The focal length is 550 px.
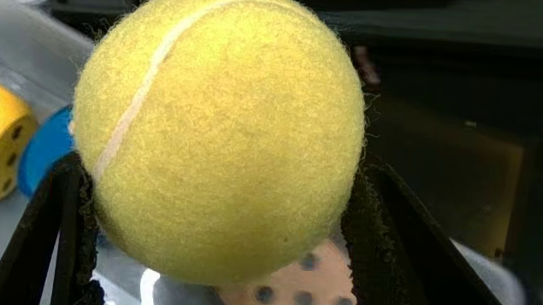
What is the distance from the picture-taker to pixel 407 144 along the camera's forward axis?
0.980ft

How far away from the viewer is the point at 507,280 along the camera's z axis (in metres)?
0.216

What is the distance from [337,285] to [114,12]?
17.1 cm

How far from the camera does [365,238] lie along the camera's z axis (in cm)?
10.1

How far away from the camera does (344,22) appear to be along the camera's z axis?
0.305 meters

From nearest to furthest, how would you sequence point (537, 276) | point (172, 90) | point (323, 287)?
point (172, 90) → point (323, 287) → point (537, 276)

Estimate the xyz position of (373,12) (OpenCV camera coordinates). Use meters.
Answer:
(0.050, -0.073, 0.309)

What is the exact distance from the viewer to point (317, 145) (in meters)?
0.098

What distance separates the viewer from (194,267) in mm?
101

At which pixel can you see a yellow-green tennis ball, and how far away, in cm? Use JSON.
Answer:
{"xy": [217, 131], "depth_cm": 9.0}

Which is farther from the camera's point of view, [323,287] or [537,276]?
[537,276]

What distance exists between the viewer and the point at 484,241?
292 millimetres

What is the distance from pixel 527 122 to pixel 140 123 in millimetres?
263

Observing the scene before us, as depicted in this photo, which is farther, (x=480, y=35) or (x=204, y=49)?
(x=480, y=35)

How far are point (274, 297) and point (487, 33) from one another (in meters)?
0.179

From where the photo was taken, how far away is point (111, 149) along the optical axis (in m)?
0.093

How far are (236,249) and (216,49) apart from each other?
34 mm

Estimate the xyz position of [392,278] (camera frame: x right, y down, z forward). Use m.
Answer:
(0.018, 0.019, 0.087)
